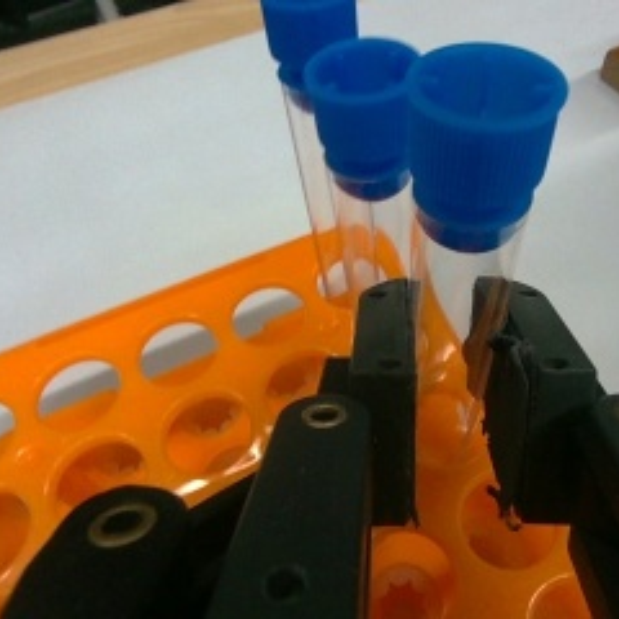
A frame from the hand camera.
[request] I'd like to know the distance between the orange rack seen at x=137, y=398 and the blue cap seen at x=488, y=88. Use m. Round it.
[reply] 0.10m
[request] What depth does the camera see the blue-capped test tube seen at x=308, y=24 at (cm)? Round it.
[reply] 9cm
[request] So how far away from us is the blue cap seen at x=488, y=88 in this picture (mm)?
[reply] 56mm
